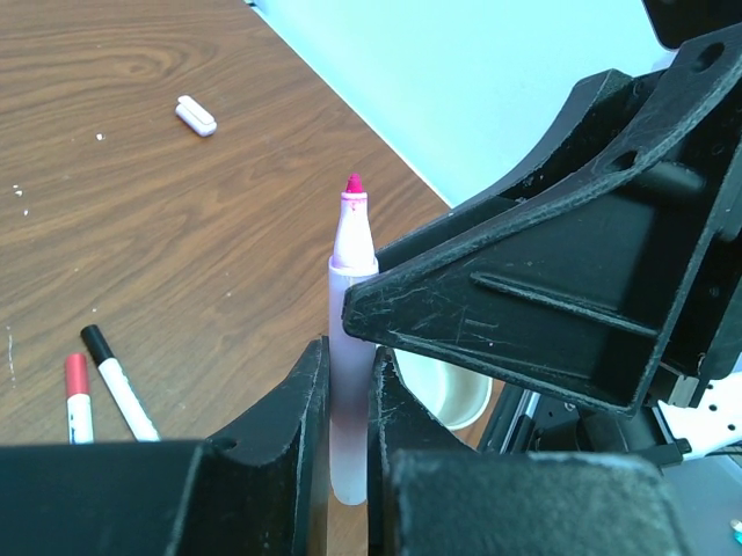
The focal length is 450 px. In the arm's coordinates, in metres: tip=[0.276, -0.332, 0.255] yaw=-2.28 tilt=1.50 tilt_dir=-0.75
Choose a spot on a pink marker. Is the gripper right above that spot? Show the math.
Pink marker: pixel (354, 263)
Spot straight below the gripper: (353, 356)
Error right in the picture ~ -0.017 m
Error up in the picture ~ 0.009 m
Picture right, in the arm's axes = (cos(yaw), sin(yaw)) = (cos(-2.28), sin(-2.28)) = (-0.651, -0.759)
Picture up, in the arm's axes = (-sin(yaw), cos(yaw)) = (0.759, -0.651)
Move = error right * picture right + error up * picture up = -0.017 * (-0.651, -0.759) + 0.009 * (0.759, -0.651) = (0.018, 0.007) m
New position = tip + move = (0.276, -0.332) + (0.018, 0.007) = (0.294, -0.325) m
Length of the move = sqrt(0.018**2 + 0.007**2) = 0.019 m
Lined up (within 0.02 m)? 0.019 < 0.02, so yes
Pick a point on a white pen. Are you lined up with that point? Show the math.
White pen: pixel (143, 429)
Spot straight below the gripper: (353, 356)
Error right in the picture ~ -0.048 m
Error up in the picture ~ 0.038 m (measured in the arm's xy plane; from this camera angle, the point appears below the landing spot)
Picture right, in the arm's axes = (cos(yaw), sin(yaw)) = (cos(-2.28), sin(-2.28)) = (-0.651, -0.759)
Picture up, in the arm's axes = (-sin(yaw), cos(yaw)) = (0.759, -0.651)
Move = error right * picture right + error up * picture up = -0.048 * (-0.651, -0.759) + 0.038 * (0.759, -0.651) = (0.060, 0.012) m
New position = tip + move = (0.276, -0.332) + (0.060, 0.012) = (0.336, -0.320) m
Length of the move = sqrt(0.060**2 + 0.012**2) = 0.061 m
Lined up (within 0.02 m)? 0.061 >= 0.02, so no
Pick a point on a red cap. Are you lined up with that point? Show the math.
Red cap: pixel (75, 364)
Spot straight below the gripper: (353, 356)
Error right in the picture ~ -0.102 m
Error up in the picture ~ 0.073 m
Picture right, in the arm's axes = (cos(yaw), sin(yaw)) = (cos(-2.28), sin(-2.28)) = (-0.651, -0.759)
Picture up, in the arm's axes = (-sin(yaw), cos(yaw)) = (0.759, -0.651)
Move = error right * picture right + error up * picture up = -0.102 * (-0.651, -0.759) + 0.073 * (0.759, -0.651) = (0.122, 0.030) m
New position = tip + move = (0.276, -0.332) + (0.122, 0.030) = (0.398, -0.302) m
Length of the move = sqrt(0.122**2 + 0.030**2) = 0.126 m
Lined up (within 0.02 m)? 0.126 >= 0.02, so no
